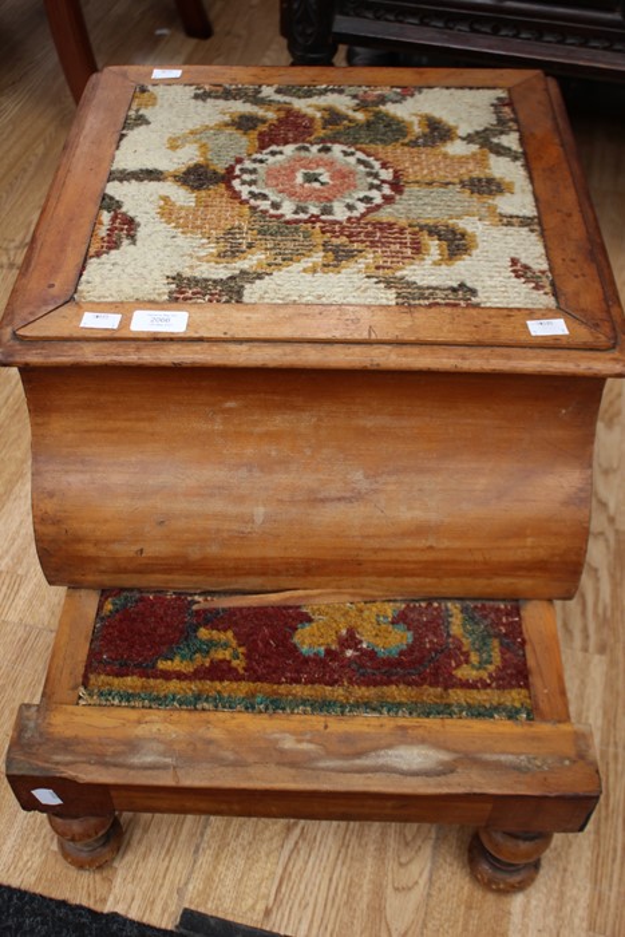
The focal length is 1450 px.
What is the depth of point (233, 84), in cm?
137.5
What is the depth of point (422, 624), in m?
1.18
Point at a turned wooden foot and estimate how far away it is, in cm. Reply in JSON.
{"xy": [506, 858], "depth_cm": 112.6}
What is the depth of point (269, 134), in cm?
131.3
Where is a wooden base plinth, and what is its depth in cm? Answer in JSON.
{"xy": [308, 762], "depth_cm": 104.8}
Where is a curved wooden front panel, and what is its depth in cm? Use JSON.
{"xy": [312, 479], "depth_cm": 115.4}
